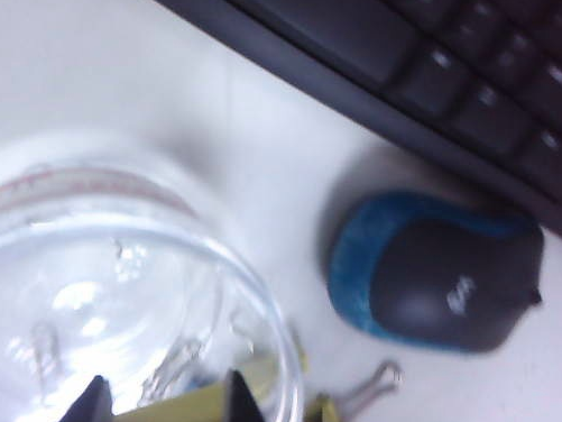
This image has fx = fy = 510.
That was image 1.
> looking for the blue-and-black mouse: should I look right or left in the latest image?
right
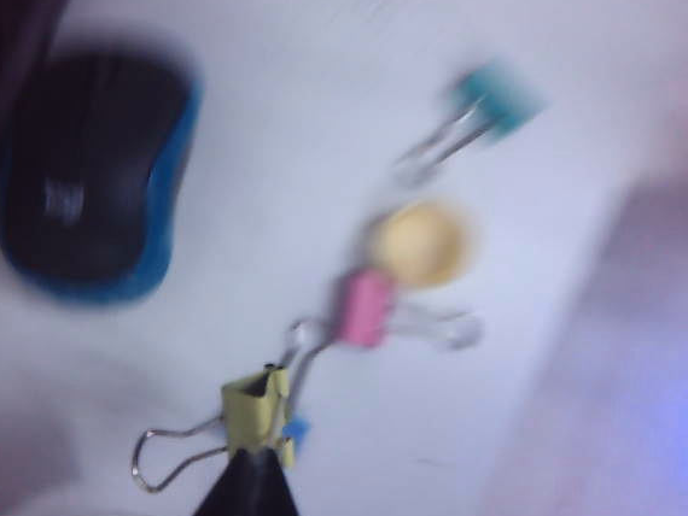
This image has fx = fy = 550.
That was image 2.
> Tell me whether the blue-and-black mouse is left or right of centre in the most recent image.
left
